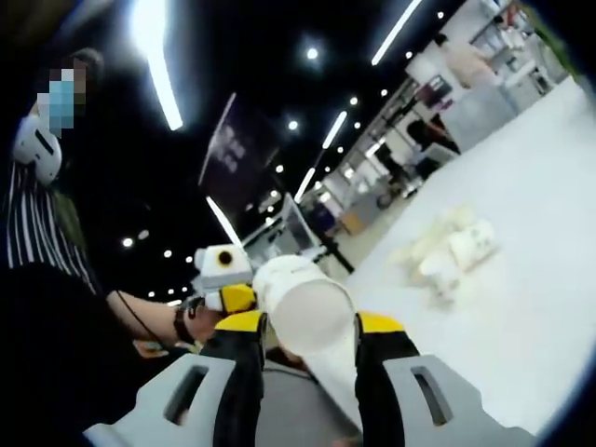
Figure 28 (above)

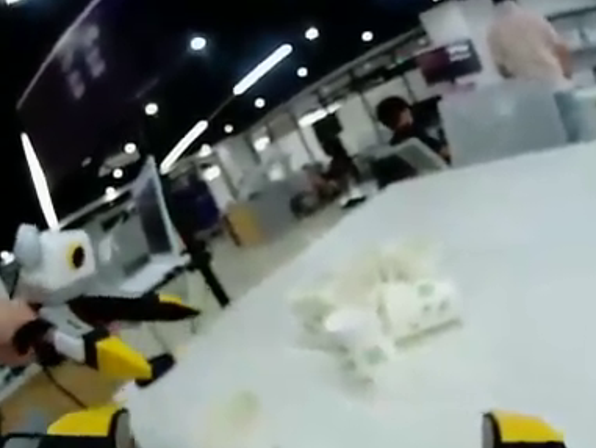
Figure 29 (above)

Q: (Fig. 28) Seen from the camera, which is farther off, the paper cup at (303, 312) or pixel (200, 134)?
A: pixel (200, 134)
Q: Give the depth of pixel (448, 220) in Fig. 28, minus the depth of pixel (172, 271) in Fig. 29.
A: -1.3 feet
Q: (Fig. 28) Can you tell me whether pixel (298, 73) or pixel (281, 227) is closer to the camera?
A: pixel (298, 73)
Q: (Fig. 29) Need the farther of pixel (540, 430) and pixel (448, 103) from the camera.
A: pixel (448, 103)
